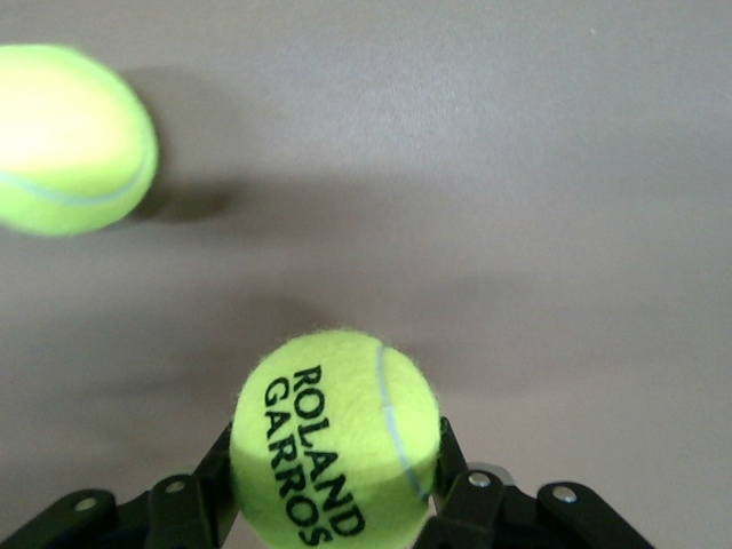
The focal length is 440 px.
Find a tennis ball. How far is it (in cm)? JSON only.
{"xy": [334, 448], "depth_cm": 11.1}
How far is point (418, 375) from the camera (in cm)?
13.9
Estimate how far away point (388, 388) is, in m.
0.122
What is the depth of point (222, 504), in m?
0.129
